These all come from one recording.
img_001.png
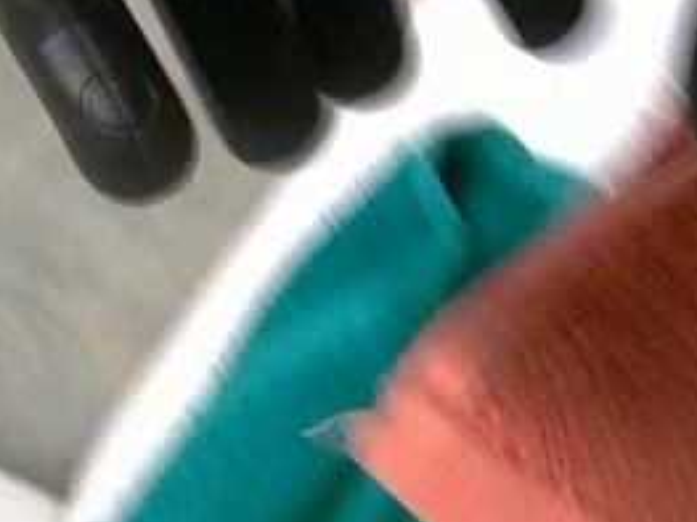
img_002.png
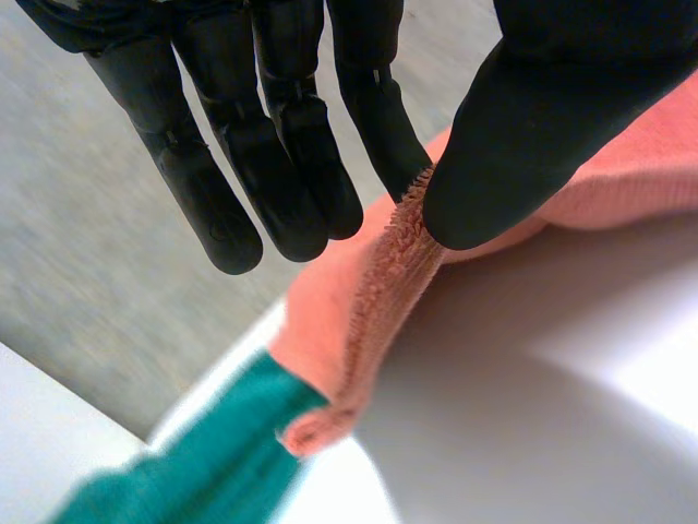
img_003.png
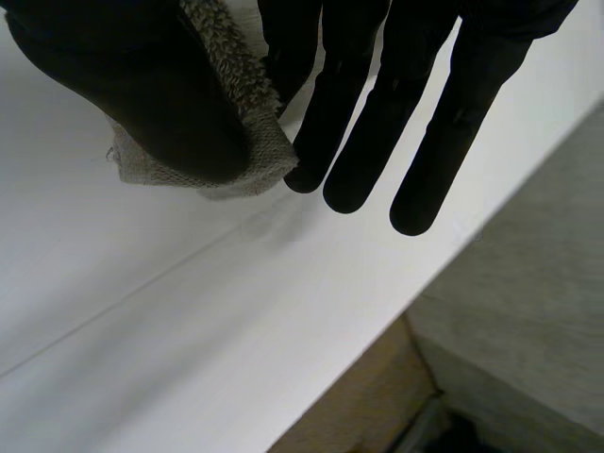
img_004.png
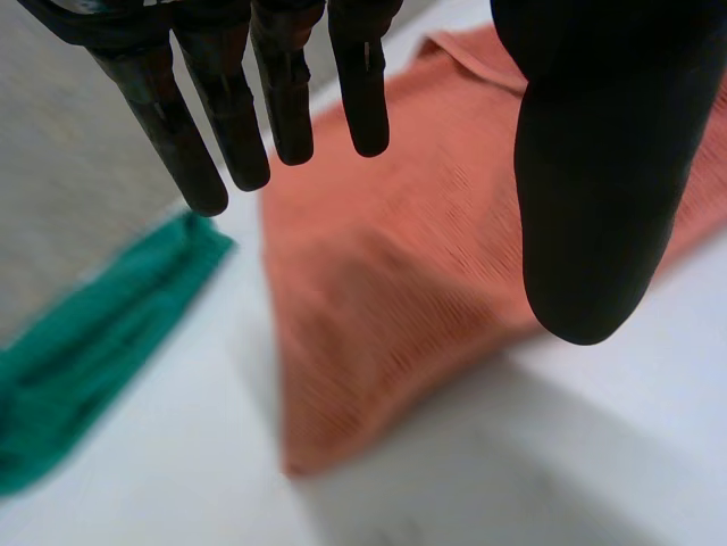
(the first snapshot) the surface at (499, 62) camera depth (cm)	38.5
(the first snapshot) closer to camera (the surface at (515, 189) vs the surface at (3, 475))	surface at (515, 189)
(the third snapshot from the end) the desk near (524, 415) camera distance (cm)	17.3
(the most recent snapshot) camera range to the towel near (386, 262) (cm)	22.7
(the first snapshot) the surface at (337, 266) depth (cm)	25.1
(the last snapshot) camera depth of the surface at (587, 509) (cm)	11.4
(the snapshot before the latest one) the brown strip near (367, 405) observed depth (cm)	122.1
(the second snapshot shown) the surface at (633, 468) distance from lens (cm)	13.3
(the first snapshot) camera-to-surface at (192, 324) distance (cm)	56.3
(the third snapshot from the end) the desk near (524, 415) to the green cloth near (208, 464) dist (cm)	17.2
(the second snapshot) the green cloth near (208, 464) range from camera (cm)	23.9
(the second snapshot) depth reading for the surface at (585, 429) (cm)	15.2
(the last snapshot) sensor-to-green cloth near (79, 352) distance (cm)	27.0
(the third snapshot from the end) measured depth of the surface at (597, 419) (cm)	15.2
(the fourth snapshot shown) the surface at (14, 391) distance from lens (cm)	25.1
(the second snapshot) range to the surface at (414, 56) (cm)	59.3
